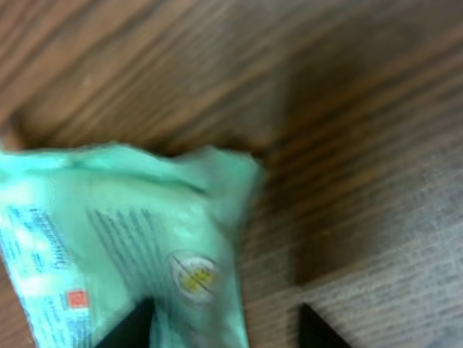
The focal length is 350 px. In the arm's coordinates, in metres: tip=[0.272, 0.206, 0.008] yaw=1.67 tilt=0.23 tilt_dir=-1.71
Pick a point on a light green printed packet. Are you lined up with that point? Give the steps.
Light green printed packet: at (117, 219)
Going straight down, the gripper lands at: (235, 291)
Offset right in the image ≈ -0.032 m
Offset up in the image ≈ 0.024 m
Image right, in the arm's axes = (cos(yaw), sin(yaw)) = (cos(1.67), sin(1.67)) = (-0.099, 0.995)
Image up, in the arm's axes = (-sin(yaw), cos(yaw)) = (-0.995, -0.099)
Move = offset right * image right + offset up * image up = -0.032 * (-0.099, 0.995) + 0.024 * (-0.995, -0.099) = (-0.021, -0.034) m
Goal = tip + move = (0.272, 0.206) + (-0.021, -0.034) = (0.251, 0.172) m
Distance to move = sqrt((-0.021)^2 + (-0.034)^2) = 0.040 m
Lined up (within 0.02 m)? 0.040 >= 0.02, so no
